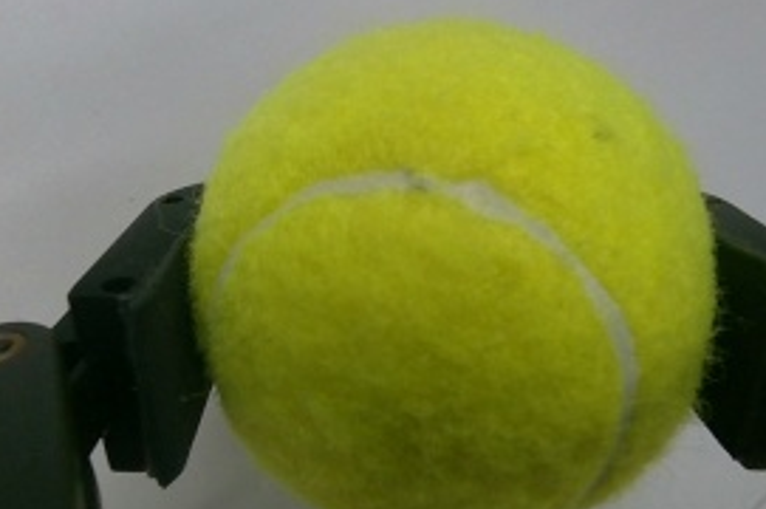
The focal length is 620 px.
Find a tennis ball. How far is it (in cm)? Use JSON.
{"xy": [453, 264], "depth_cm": 6.2}
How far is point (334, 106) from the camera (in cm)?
6.9
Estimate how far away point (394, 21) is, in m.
0.173
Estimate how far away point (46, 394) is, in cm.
6.6
